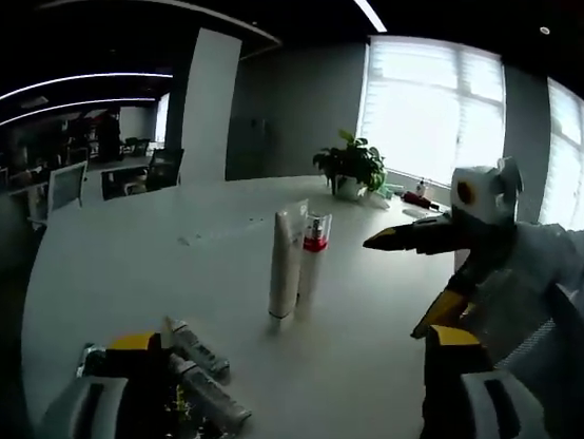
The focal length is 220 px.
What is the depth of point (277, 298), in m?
0.28
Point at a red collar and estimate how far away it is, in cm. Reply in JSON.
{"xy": [315, 244], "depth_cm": 29.8}
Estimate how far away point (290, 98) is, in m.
2.85
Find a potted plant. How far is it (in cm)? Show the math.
Pixel: (353, 168)
Endpoints: (331, 147), (375, 192)
Size in pixels = √((375 - 331)² + (192 - 147)²) = 63 px
Physical size ≈ 33.4 cm
Depth = focal length × physical size / size in pixels = 220 × 33.4 / 63 = 116.6 cm
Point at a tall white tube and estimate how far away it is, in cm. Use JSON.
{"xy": [284, 263], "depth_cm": 25.2}
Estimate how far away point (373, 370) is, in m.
0.24
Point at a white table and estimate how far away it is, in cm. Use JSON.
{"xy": [112, 262], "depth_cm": 36.8}
